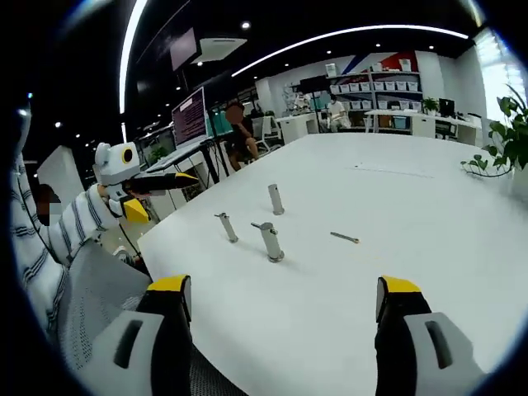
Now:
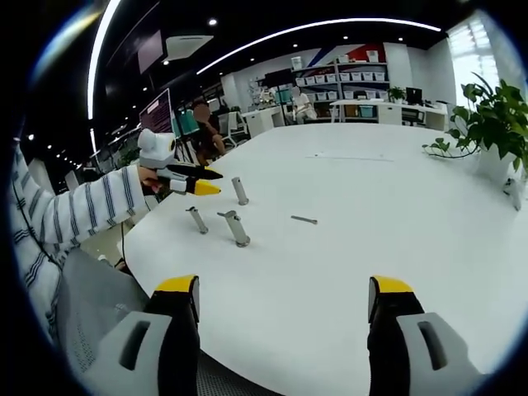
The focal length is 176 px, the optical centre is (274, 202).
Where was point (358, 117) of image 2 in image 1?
[391, 128]
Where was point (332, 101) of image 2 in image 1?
[367, 110]
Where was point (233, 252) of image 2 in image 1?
[265, 266]
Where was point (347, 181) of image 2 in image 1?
[388, 197]
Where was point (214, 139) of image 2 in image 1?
[247, 142]
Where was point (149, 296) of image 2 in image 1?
hidden
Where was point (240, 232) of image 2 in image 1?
[274, 246]
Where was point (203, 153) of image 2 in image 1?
[235, 155]
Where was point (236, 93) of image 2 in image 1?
[270, 98]
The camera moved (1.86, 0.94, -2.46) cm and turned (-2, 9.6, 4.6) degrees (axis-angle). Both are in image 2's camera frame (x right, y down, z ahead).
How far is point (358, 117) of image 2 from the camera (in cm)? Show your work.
In image 1: (391, 128)
Lens distortion: too large to triangulate
Depth ~ 412.2 cm
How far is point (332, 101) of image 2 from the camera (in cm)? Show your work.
In image 1: (367, 110)
Lens distortion: too large to triangulate
Depth ~ 436.7 cm
